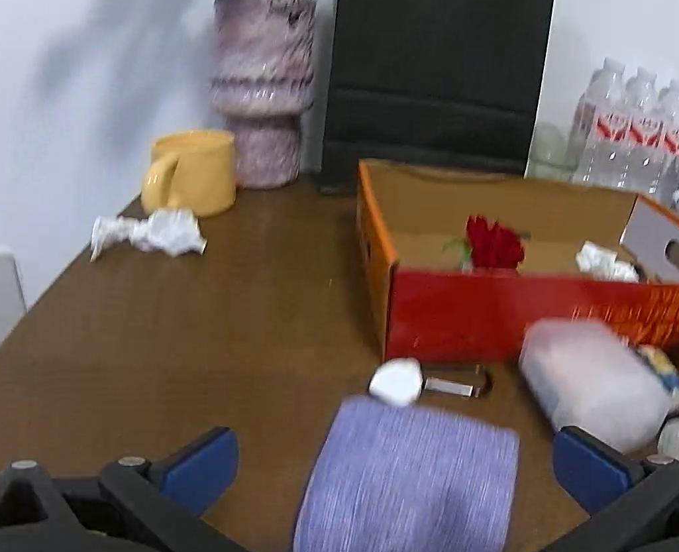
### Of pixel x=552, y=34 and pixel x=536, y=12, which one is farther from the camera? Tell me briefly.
Of pixel x=536, y=12 and pixel x=552, y=34, the one farther from the camera is pixel x=552, y=34.

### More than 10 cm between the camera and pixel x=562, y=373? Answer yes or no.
Yes.

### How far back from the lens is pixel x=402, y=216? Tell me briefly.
Pixel x=402, y=216 lies at roughly 49.6 cm from the camera.

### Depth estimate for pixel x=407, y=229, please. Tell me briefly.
The camera is separated from pixel x=407, y=229 by 50.2 cm.

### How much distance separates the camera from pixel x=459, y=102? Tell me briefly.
The z-distance from the camera to pixel x=459, y=102 is 55.6 cm.

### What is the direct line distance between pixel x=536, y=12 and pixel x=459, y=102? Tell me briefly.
From pixel x=536, y=12 to pixel x=459, y=102 it is 15.1 cm.

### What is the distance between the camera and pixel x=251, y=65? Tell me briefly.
Pixel x=251, y=65 is at a depth of 52.8 cm.

